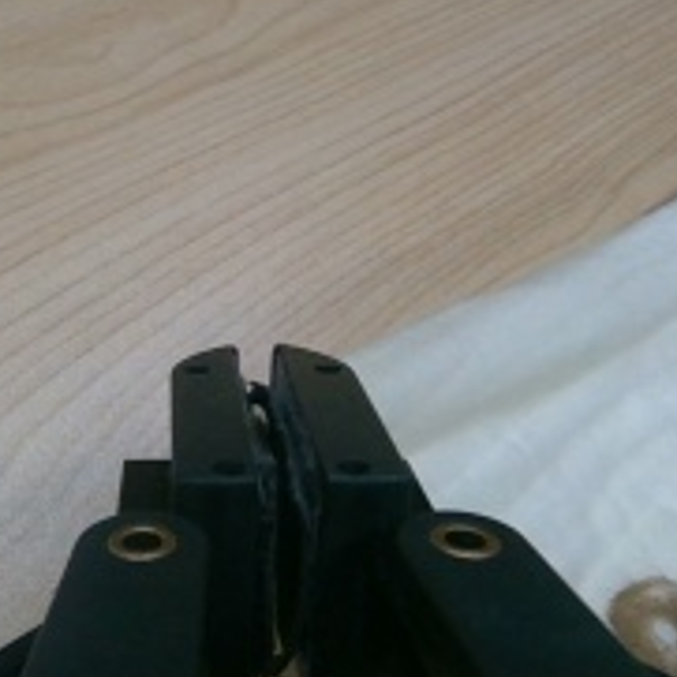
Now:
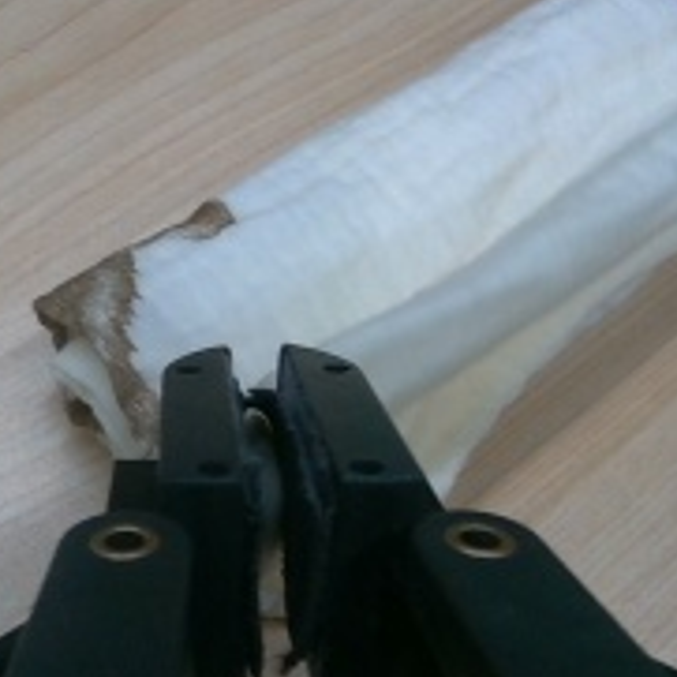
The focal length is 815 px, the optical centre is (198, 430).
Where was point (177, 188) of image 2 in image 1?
out of view
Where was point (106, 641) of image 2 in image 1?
on the gripper
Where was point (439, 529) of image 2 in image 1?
on the gripper
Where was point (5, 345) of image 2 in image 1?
out of view
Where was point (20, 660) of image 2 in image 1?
on the gripper
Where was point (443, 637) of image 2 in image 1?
on the gripper
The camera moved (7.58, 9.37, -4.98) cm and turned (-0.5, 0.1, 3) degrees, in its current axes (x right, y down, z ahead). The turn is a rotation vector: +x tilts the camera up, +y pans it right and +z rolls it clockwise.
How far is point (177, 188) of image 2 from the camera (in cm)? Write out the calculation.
Same point in image 1: out of view, so can't triangulate
Depth by eye ≈ 17.0 cm
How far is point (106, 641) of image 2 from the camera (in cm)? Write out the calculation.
Same point in image 1: it moves with the camera, so can't triangulate
Depth by eye ≈ 6.2 cm
